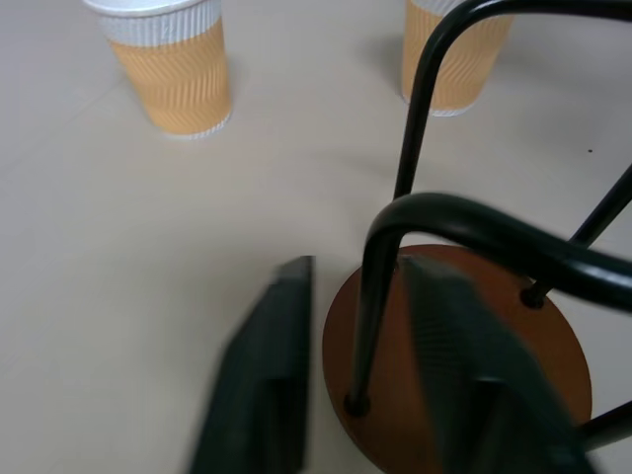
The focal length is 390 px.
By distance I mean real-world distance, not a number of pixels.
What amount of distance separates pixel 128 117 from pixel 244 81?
90 mm

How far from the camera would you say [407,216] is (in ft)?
0.20

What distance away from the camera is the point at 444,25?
10.0 centimetres

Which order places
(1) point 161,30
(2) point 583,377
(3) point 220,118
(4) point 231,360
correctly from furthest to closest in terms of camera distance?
1. (3) point 220,118
2. (1) point 161,30
3. (2) point 583,377
4. (4) point 231,360

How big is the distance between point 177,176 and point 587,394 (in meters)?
0.23

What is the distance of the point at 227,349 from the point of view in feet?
0.22

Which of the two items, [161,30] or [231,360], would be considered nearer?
[231,360]

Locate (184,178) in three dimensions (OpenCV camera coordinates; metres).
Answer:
(-0.082, -0.038, 0.241)

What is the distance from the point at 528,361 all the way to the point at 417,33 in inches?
9.09

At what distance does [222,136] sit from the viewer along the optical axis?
0.26 meters

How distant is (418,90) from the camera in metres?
0.11

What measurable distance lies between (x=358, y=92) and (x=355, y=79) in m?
0.02

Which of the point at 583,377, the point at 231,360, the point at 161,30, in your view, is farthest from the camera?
the point at 161,30

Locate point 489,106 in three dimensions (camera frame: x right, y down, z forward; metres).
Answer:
(0.123, -0.094, 0.274)

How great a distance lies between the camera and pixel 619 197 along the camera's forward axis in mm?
122

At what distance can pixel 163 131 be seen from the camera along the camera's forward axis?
269 millimetres

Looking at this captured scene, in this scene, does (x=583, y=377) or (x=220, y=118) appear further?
(x=220, y=118)

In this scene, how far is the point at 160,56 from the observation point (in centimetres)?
21.4

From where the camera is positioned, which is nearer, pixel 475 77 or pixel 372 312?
pixel 372 312

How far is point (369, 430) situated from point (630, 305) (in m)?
0.11

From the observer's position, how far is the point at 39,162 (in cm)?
25.2

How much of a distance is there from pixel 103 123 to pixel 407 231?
0.28 metres

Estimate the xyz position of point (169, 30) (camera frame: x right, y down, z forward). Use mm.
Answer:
(-78, -111, 204)
